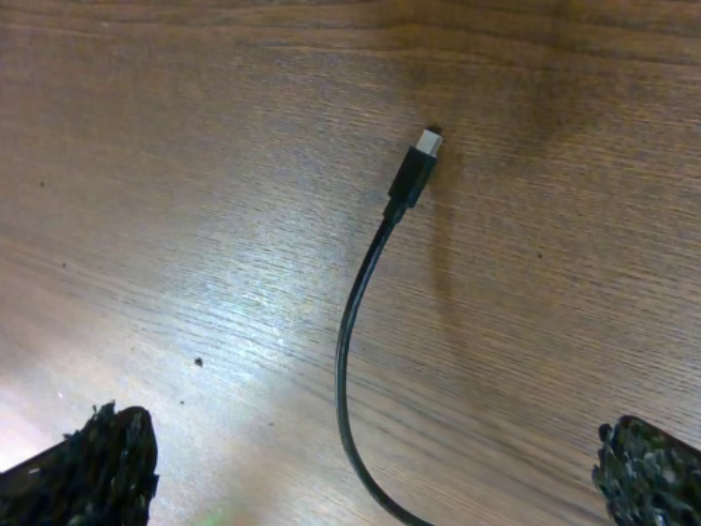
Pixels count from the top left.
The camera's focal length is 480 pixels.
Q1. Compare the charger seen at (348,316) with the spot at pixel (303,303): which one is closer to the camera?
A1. The closer one is the charger seen at (348,316).

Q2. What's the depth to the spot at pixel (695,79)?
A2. Its depth is about 112 mm.

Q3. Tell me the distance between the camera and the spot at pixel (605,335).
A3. 148 mm, roughly.

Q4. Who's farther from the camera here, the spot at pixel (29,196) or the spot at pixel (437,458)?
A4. My answer is the spot at pixel (29,196).

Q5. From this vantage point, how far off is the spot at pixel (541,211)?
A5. Its depth is about 146 mm.

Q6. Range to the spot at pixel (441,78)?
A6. It's about 148 mm away.

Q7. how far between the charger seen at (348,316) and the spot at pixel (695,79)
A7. Just about 127 mm.

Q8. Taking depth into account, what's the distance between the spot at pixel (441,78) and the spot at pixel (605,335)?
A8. Around 98 mm, point to point.

